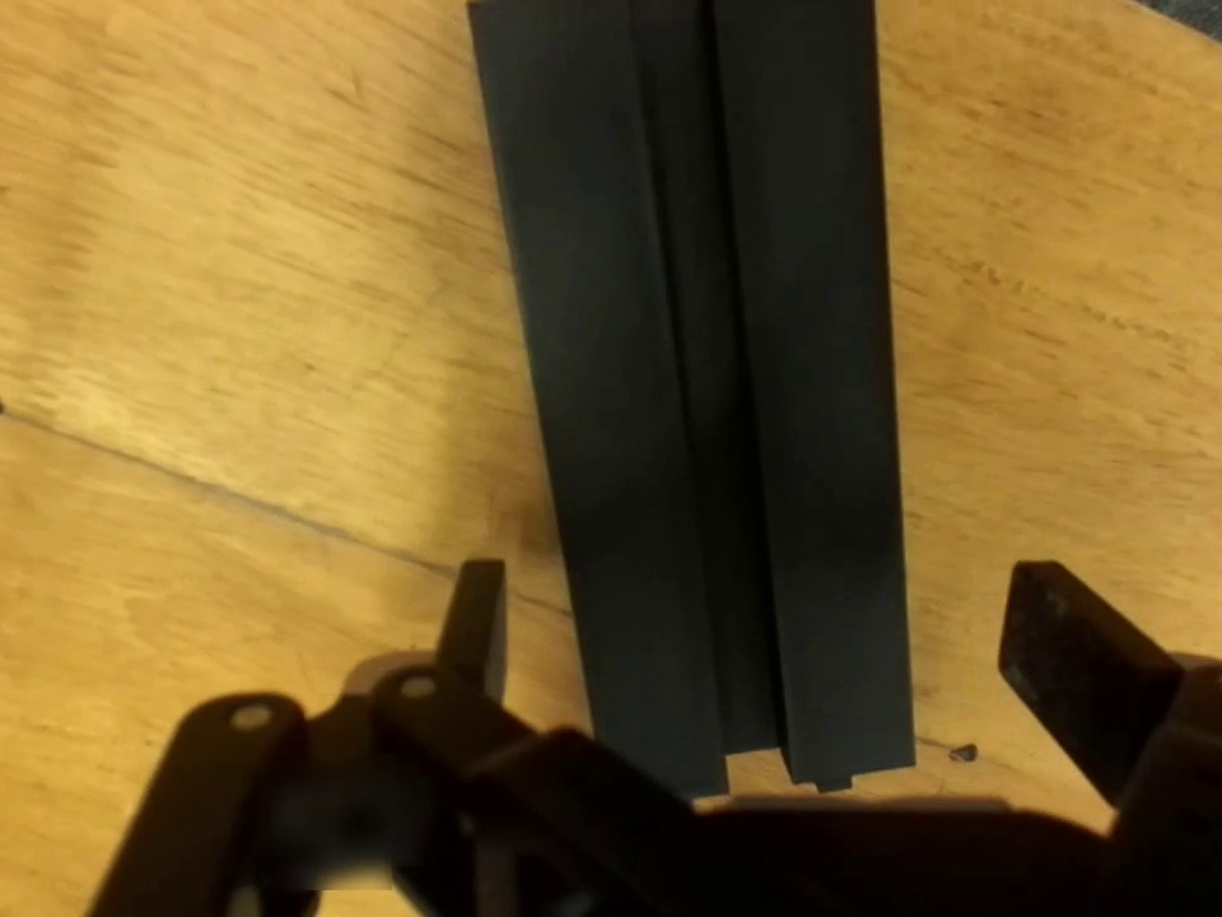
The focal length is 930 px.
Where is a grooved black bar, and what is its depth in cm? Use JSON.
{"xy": [797, 52], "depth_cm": 14.7}
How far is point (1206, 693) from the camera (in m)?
0.114
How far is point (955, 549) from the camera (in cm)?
18.9
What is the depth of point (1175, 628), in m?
0.195
